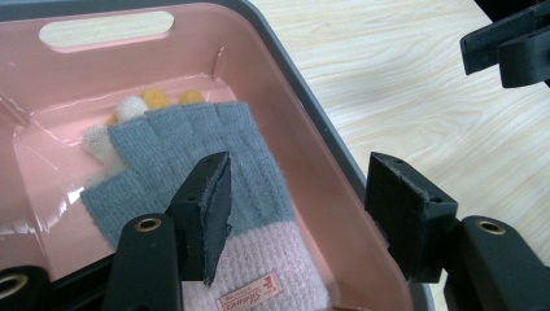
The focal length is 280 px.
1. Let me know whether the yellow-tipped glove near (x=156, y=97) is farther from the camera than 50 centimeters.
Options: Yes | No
No
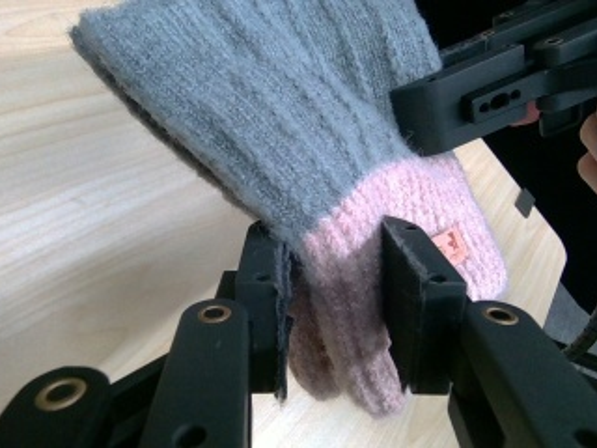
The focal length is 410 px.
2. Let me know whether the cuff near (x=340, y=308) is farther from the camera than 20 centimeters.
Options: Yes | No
No
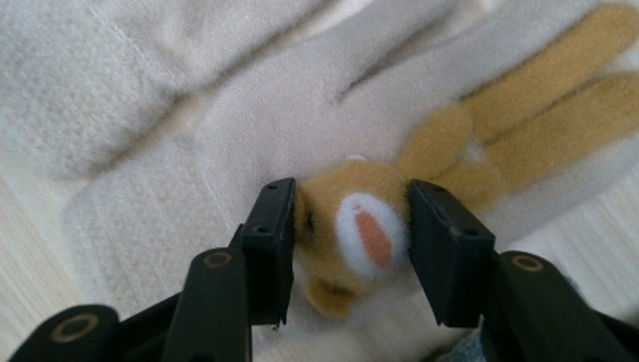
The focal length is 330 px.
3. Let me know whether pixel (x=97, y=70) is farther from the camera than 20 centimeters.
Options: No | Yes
No
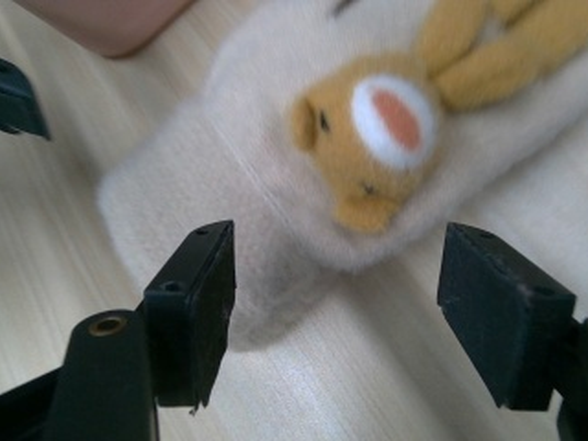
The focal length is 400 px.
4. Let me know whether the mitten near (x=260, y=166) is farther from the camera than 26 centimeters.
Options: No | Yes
No
